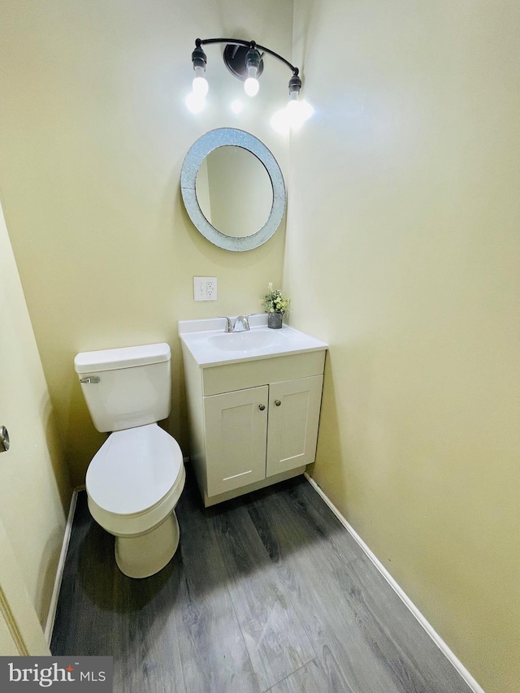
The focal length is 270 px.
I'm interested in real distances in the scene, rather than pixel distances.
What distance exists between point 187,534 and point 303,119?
210cm

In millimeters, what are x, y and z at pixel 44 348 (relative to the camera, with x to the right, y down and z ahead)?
(-1009, 8, 1286)

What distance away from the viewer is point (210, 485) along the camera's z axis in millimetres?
1319

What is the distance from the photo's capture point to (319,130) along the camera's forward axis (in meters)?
1.25

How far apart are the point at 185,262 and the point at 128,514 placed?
1135mm

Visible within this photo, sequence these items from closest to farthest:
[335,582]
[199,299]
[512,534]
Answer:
[512,534], [335,582], [199,299]

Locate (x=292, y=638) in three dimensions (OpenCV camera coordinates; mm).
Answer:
(114, 1037, 975)

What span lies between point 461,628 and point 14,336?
1.84 m

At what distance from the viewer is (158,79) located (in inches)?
47.4

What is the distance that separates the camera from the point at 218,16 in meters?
1.23

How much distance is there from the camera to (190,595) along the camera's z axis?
109 cm

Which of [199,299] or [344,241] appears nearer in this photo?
[344,241]

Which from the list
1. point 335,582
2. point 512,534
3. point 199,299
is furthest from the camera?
point 199,299

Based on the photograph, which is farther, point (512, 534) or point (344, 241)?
point (344, 241)

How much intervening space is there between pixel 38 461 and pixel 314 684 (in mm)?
1224

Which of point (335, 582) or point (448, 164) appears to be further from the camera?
point (335, 582)

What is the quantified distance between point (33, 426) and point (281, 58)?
1928mm

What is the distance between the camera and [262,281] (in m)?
1.65

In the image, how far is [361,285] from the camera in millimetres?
1116

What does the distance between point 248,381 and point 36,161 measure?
4.08 ft

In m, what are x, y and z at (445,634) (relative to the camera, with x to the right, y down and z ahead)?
(0.63, 0.98, 0.94)

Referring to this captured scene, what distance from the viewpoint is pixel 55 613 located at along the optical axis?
1.02 m

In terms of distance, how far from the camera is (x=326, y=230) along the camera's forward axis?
128 centimetres
